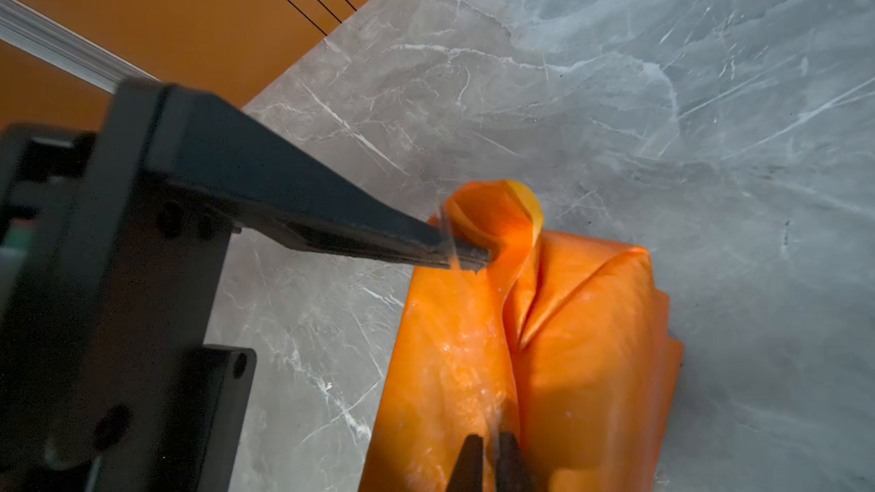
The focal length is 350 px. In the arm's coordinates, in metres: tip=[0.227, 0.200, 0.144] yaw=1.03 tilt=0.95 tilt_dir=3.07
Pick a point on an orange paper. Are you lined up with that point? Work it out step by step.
Orange paper: at (535, 347)
Spot straight below the gripper: (490, 453)
Gap right in the picture ≈ 0.014 m
Gap up in the picture ≈ 0.026 m
Picture right, in the arm's axes = (cos(yaw), sin(yaw)) = (cos(1.03), sin(1.03)) = (0.515, 0.857)
Picture up, in the arm's axes = (-sin(yaw), cos(yaw)) = (-0.857, 0.515)
Move = gap right × picture right + gap up × picture up = 0.014 × (0.515, 0.857) + 0.026 × (-0.857, 0.515) = (-0.015, 0.025) m
Target = tip + move = (0.227, 0.200) + (-0.015, 0.025) = (0.212, 0.225) m
Length of the move = √((-0.015)² + 0.025²) = 0.029 m
Lined up (within 0.02 m)? 0.029 ≥ 0.02, so no
